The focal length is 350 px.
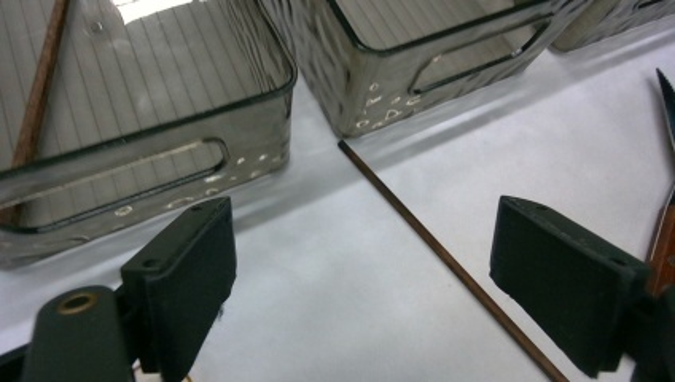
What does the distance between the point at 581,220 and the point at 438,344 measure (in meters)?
0.12

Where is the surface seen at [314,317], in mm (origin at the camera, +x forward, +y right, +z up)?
(169, -11, -63)

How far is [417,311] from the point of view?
17.6 cm

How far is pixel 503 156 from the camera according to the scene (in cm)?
21.3

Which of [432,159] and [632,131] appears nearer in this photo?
[432,159]

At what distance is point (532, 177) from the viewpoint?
21.1 centimetres

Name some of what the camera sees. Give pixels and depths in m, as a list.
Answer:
- thin brown chopstick (444, 263): 0.186 m

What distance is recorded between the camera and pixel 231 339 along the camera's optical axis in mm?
162

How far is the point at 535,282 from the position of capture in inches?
2.98

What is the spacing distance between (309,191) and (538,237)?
5.17 inches

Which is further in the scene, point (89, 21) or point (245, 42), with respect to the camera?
point (89, 21)

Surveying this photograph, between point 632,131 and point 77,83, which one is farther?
point 632,131

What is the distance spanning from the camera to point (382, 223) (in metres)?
0.19

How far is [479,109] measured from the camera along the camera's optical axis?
224 millimetres

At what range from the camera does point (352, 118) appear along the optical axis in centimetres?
18.0

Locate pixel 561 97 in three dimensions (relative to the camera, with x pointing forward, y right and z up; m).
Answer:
(0.235, 0.155, 0.064)

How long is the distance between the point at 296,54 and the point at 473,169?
128 mm

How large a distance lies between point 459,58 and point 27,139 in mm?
257
